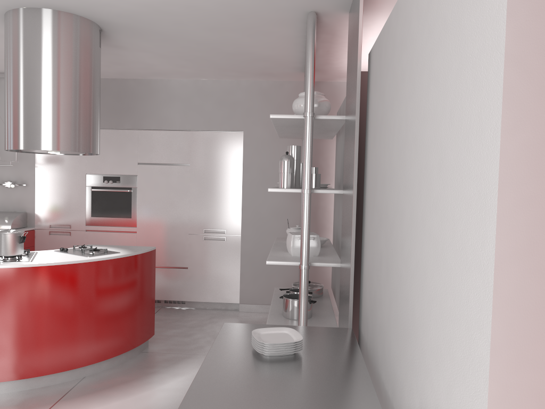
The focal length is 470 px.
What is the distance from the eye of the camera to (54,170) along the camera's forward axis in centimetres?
542

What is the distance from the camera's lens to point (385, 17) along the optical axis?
317 cm

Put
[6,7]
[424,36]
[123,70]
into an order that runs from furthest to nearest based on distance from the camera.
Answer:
[123,70] → [6,7] → [424,36]

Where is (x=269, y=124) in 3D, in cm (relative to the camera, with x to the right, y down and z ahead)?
(-3, -89, 526)

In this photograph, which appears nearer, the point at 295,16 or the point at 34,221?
the point at 295,16

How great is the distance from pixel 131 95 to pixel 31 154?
53.4 inches

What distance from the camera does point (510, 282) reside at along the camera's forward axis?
87 centimetres

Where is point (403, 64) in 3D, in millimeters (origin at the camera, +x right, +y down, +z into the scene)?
(475, -508, 1717)

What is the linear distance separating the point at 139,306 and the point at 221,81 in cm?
266

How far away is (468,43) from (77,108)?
2918 mm

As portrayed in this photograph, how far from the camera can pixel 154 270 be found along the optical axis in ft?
13.6

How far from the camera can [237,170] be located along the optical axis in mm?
5300

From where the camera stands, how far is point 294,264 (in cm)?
330

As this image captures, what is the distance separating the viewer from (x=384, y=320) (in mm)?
1931

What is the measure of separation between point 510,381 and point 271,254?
108 inches

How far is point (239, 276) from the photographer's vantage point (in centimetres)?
535

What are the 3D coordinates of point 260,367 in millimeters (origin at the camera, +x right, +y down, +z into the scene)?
(-51, 696, 2020)

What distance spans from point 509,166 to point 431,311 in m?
0.54

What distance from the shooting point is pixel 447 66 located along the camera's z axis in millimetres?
1193

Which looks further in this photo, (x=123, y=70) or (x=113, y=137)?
(x=113, y=137)

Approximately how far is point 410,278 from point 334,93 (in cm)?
397

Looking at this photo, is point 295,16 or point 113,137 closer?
point 295,16

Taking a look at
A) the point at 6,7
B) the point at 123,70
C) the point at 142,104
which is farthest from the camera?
the point at 142,104
